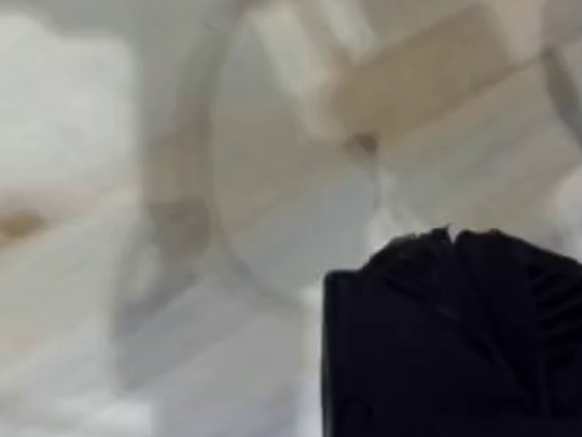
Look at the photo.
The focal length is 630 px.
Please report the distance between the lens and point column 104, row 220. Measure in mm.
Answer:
294
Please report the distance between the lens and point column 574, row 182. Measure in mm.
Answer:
377
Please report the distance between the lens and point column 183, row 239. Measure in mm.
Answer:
307
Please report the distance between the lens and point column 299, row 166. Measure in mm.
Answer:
318
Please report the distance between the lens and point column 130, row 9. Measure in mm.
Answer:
275
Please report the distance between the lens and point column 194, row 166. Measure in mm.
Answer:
301
